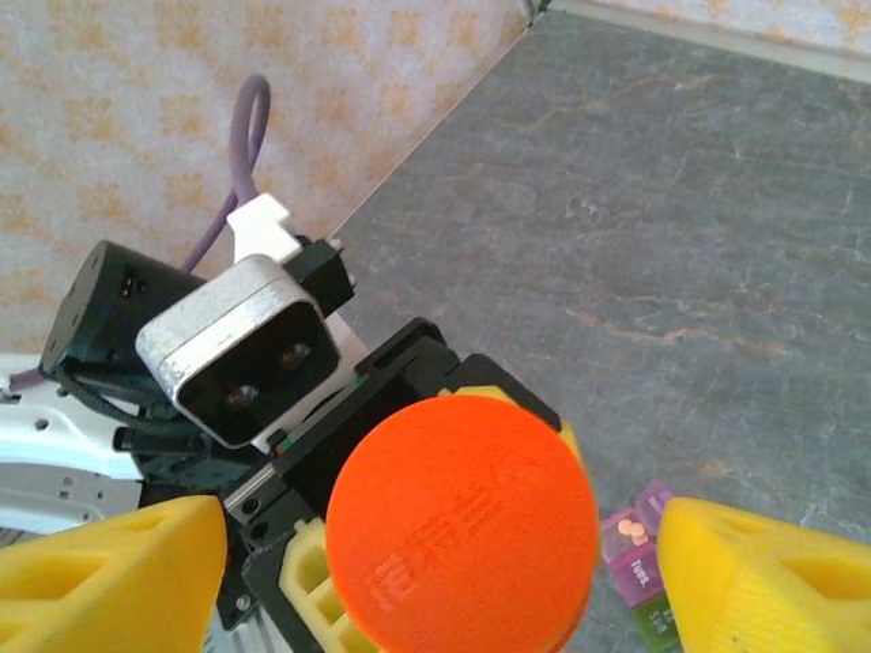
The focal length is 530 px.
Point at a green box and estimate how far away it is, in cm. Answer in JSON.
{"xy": [655, 618], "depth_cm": 34.3}
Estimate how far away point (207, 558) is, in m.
0.087
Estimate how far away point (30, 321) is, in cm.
65.8
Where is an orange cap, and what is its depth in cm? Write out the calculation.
Position in the image: (464, 523)
Edges: (327, 524), (596, 524)
Apparent size = 596 - 327 = 269 px
Actual size ≈ 4.8 cm
Distance from the camera = focal length × actual size / apparent size = 530 × 4.8 / 269 = 9.5 cm
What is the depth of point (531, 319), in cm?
52.1
